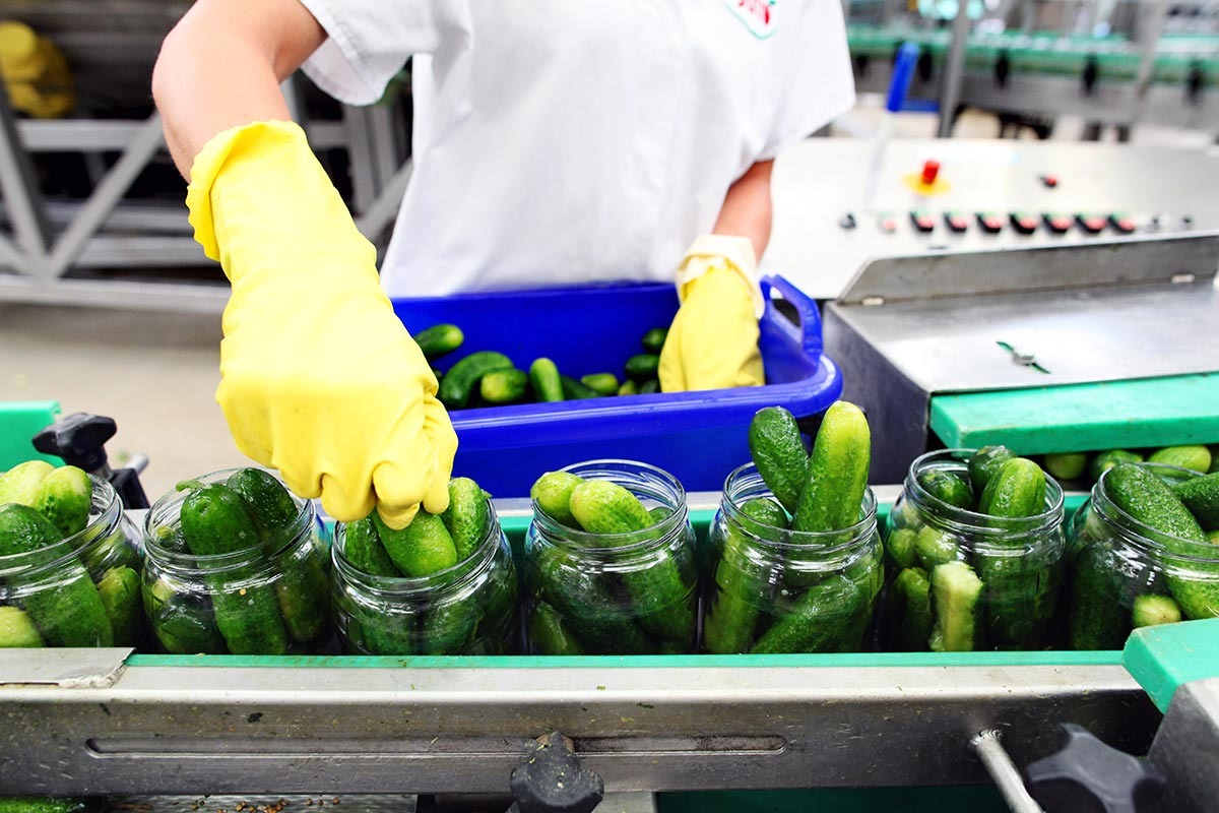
**Question:** What's the biggest dimension of the cucumber @ x=232, y=587? I need it in meters.
**Answer:** 0.098 metres

**Question:** Planning a pinch grasp: is the glass jar @ x=975, y=573 narrower than the 0.2 metres finger gap? Return a boolean.
**Answer:** true

**Question:** Measured side to side, is the pickling cucumber @ x=835, y=472 larger than 0.015 metres? Return a boolean.
**Answer:** true

